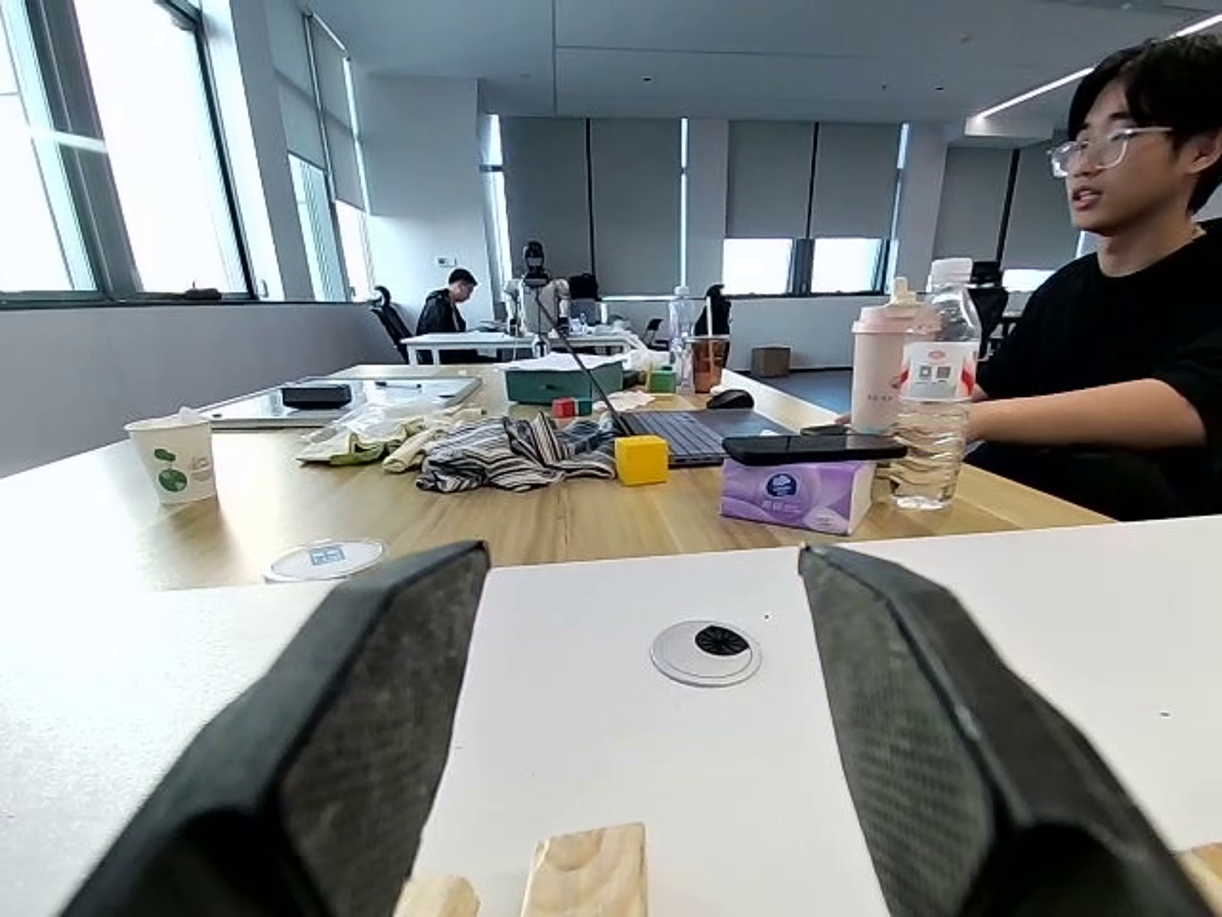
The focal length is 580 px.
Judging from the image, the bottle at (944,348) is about 227 mm long.
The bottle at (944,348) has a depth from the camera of 519 mm.
